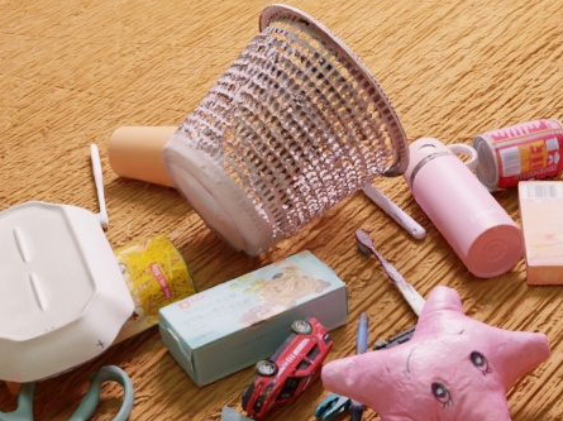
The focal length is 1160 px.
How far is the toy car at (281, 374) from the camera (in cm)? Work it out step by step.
Edge pixels: (325, 327), (246, 415)
Physical size across the line of sight ≈ 10.8 cm
Apparent size = √((325 − 246)² + (415 − 327)²) = 118 px
Depth = focal length × physical size / apparent size = 1160 × 10.8 / 118 = 106.2 cm
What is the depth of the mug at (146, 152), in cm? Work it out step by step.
Edge pixels: (111, 134), (175, 134)
Physical size across the line of sight ≈ 7.4 cm
Apparent size = 175 − 111 = 64 px
Depth = focal length × physical size / apparent size = 1160 × 7.4 / 64 = 134.1 cm
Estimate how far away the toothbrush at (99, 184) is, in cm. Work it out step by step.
Edge pixels: (93, 143), (105, 225)
Physical size across the line of sight ≈ 9.8 cm
Apparent size = √((105 − 93)² + (225 − 143)²) = 83 px
Depth = focal length × physical size / apparent size = 1160 × 9.8 / 83 = 137.0 cm
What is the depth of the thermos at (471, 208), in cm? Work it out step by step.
Edge pixels: (423, 137), (503, 274)
Physical size across the line of sight ≈ 16.9 cm
Apparent size = √((503 − 423)² + (274 − 137)²) = 159 px
Depth = focal length × physical size / apparent size = 1160 × 16.9 / 159 = 123.3 cm
